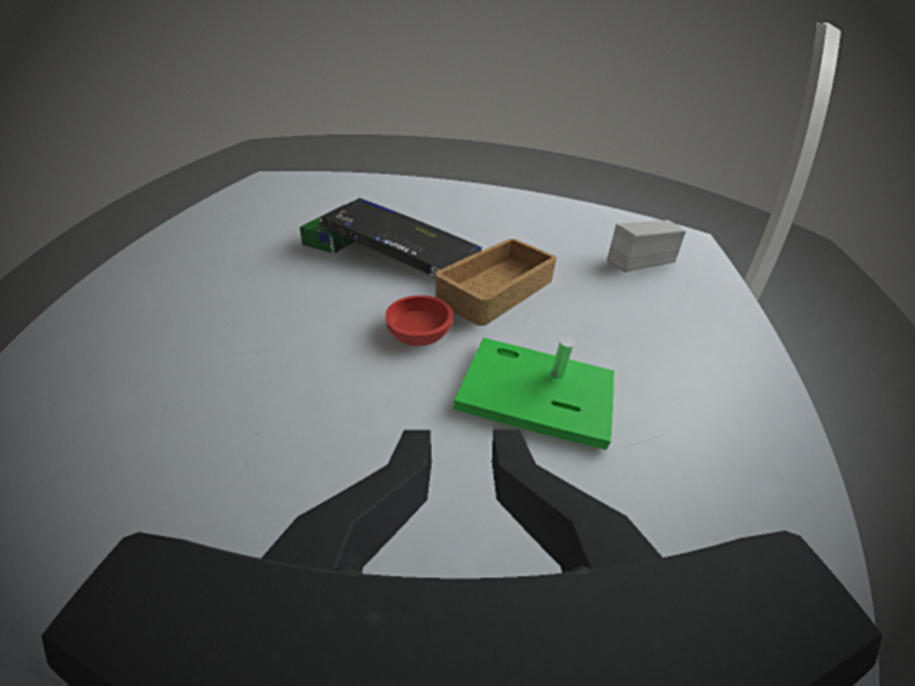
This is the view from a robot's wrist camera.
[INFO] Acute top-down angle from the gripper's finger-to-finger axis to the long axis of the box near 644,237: 25°
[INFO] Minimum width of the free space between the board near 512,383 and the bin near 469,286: 3cm
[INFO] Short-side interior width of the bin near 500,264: 5cm
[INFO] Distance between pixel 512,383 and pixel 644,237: 28cm
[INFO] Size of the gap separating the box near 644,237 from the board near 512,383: 20cm
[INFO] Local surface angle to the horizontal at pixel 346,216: 9°
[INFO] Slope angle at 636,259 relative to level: 90°
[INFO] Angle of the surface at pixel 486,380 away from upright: 90°
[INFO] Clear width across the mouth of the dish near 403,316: 5cm
